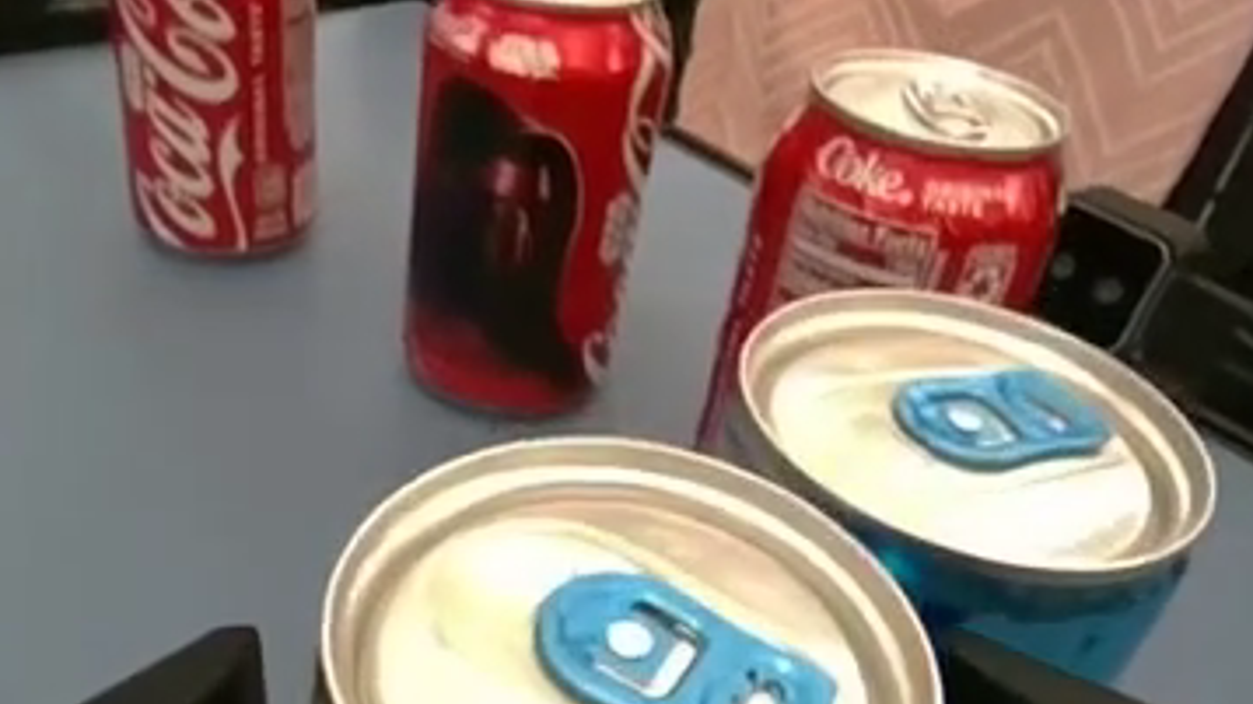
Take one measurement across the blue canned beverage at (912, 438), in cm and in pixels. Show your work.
True span ≈ 5.6 cm
Endpoints: (743, 354), (1181, 573)
Apparent span = √((1181 − 743)² + (573 − 354)²) = 490 px
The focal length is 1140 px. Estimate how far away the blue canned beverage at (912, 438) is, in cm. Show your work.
Depth = focal length × true span ÷ apparent span = 1140 × 5.6 ÷ 490 = 13.0 cm
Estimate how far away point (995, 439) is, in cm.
13.6
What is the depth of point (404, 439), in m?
0.354
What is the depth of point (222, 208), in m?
0.409
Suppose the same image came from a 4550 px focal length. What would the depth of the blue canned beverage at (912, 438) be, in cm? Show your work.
Depth = focal length × true span ÷ apparent span = 4550 × 5.6 ÷ 490 = 52.0 cm
